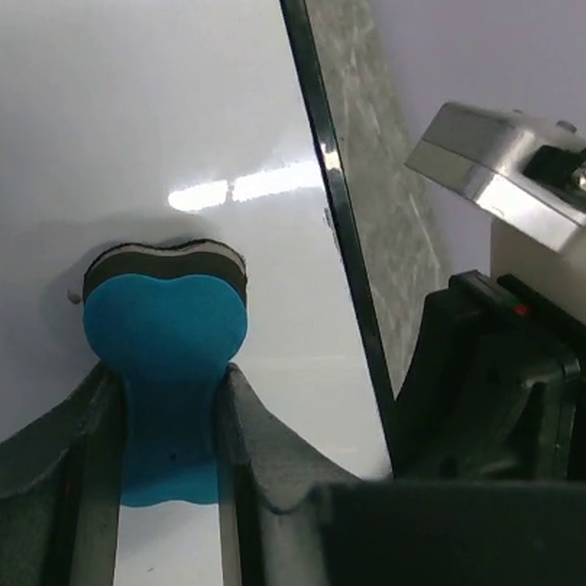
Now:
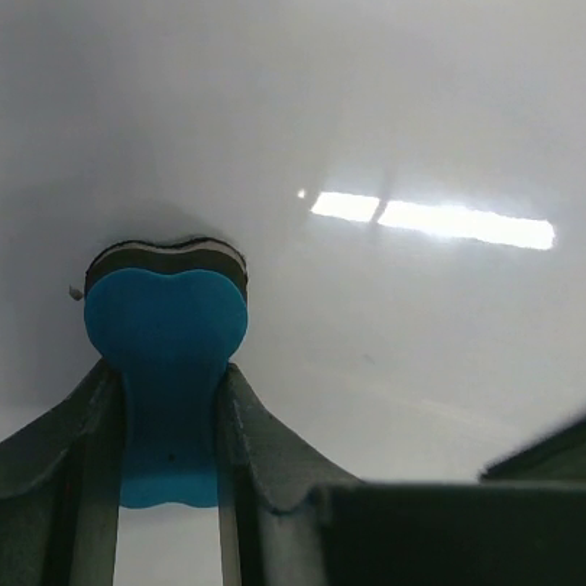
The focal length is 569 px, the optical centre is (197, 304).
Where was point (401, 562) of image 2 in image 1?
on the gripper
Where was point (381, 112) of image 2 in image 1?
hidden
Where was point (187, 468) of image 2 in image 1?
moved
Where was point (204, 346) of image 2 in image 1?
moved
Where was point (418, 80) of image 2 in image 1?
hidden
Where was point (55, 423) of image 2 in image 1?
on the gripper
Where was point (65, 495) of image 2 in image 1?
on the gripper
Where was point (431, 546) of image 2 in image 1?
on the gripper
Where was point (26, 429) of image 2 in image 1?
on the gripper
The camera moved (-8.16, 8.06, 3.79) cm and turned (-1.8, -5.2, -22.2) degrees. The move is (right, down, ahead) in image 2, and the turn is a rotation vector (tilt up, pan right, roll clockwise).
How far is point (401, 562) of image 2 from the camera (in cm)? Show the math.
Match in image 1: it moves with the camera, so can't triangulate
Depth by eye ≈ 3.1 cm
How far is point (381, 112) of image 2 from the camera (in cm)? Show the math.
Match in image 1: hidden, so can't triangulate
Depth by eye ≈ 12.0 cm
